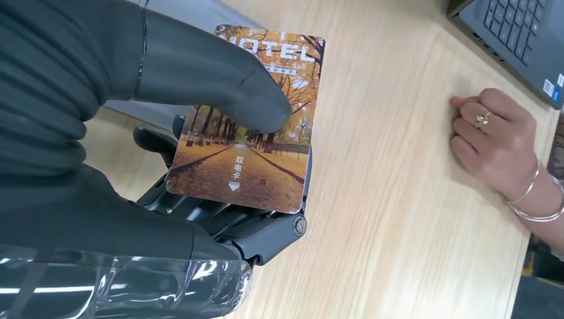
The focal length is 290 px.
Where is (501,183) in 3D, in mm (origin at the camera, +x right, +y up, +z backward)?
(240, -22, -309)

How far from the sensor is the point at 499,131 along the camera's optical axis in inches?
10.83

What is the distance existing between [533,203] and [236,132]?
375 millimetres

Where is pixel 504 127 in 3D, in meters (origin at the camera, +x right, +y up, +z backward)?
(0.216, 0.035, -0.274)

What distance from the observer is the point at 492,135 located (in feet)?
0.918

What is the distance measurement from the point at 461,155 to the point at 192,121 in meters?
0.289

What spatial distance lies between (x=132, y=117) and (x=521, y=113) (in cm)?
34.0

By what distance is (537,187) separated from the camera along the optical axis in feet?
1.032

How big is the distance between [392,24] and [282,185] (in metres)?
0.243

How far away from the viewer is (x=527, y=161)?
0.293 m

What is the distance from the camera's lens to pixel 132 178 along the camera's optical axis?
19.2cm

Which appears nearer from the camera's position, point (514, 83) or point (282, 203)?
point (282, 203)

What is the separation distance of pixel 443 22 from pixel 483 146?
137 millimetres

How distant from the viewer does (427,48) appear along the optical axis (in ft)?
0.979

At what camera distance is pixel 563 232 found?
344 mm

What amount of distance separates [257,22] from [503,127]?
0.251m

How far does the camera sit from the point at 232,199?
12.2 cm

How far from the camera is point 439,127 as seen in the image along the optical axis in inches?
12.41

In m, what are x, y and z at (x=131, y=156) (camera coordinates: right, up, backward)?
(-0.101, 0.005, -0.191)
